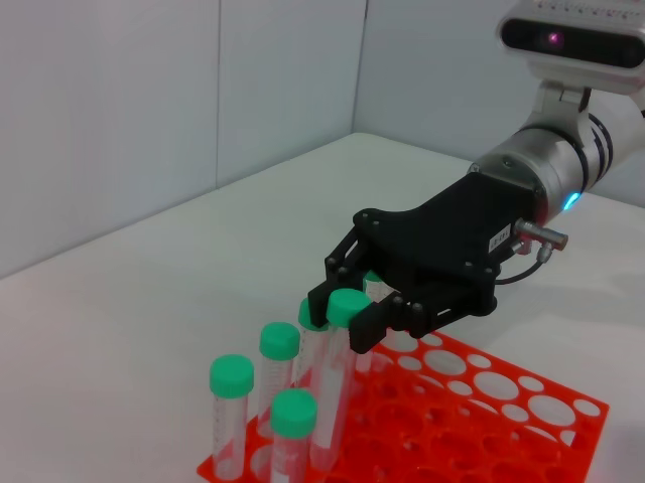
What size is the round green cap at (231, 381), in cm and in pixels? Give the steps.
True size: about 2.1 cm
Opposite edges: (231, 354), (231, 397)
Size in pixels = 397 - 354 = 43 px
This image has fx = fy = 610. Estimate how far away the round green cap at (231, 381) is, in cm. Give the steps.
Depth = focal length * true size / size in pixels = 610 * 2.1 / 43 = 29.8 cm
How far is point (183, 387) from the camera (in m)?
0.448
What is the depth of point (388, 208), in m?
0.781
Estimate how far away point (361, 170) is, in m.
0.893
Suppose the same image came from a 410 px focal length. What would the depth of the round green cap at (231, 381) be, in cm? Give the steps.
Depth = focal length * true size / size in pixels = 410 * 2.1 / 43 = 20.0 cm
